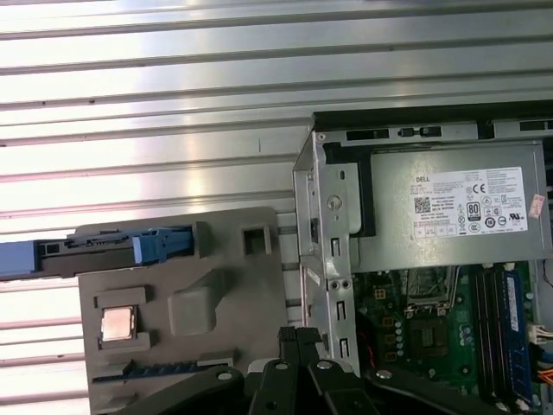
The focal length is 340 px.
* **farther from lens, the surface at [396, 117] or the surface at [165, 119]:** the surface at [165, 119]
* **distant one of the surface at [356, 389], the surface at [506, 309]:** the surface at [506, 309]
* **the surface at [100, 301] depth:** 35.6 cm
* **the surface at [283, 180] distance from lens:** 38.1 cm
